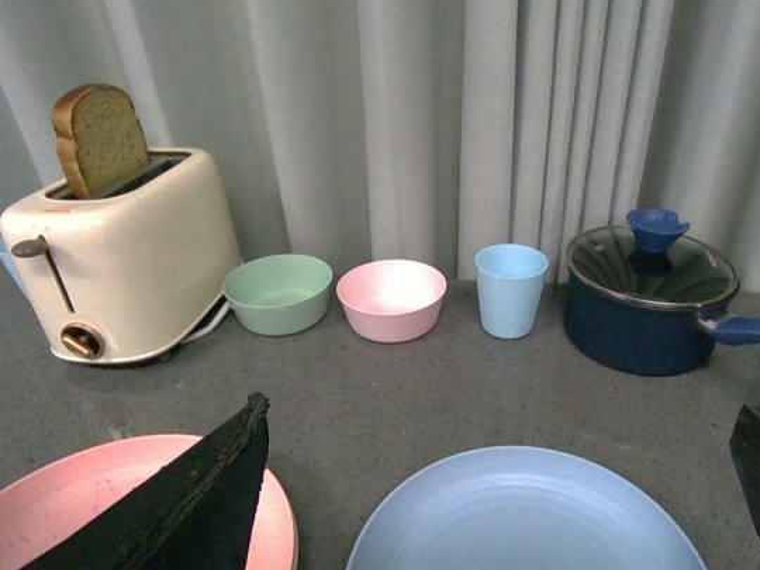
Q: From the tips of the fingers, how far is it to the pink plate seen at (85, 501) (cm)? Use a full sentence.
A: Measured at the fingertips, my distance to the pink plate seen at (85, 501) is 41 cm.
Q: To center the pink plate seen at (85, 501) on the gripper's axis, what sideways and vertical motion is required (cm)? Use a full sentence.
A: The sideways and vertical offset from the gripper's axis to the pink plate seen at (85, 501) is 27 cm left and 25 cm down.
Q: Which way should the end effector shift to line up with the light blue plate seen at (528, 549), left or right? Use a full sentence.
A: Measured against the claw, the light blue plate seen at (528, 549) lies right.
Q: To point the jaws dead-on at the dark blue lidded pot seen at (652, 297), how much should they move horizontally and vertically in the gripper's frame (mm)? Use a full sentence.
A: In the gripper's frame, pointing the fingers straight at the dark blue lidded pot seen at (652, 297) calls for a shift of 171 mm right and 183 mm down.
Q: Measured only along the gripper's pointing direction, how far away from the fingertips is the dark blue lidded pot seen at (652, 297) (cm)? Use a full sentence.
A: The axial distance from the jaws to the dark blue lidded pot seen at (652, 297) is 36 cm.
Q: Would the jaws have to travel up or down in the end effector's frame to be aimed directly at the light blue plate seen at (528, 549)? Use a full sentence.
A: To aim directly at the light blue plate seen at (528, 549), the end effector must shift, in its own frame, down.
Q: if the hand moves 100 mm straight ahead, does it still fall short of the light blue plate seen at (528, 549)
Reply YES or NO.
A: YES
